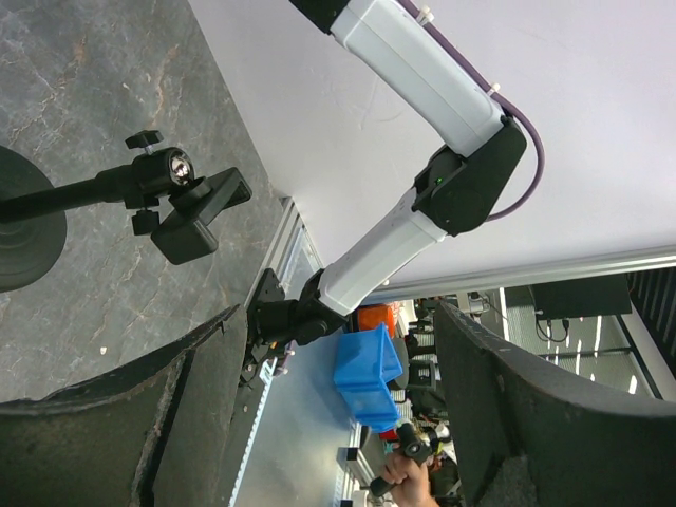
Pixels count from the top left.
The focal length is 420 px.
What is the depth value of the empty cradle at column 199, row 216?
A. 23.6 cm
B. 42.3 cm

A

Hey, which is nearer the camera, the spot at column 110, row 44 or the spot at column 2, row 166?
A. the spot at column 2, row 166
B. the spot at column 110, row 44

A

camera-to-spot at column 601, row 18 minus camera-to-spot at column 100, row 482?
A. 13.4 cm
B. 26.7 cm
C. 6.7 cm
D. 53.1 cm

D

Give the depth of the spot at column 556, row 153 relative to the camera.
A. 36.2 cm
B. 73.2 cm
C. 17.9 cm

B

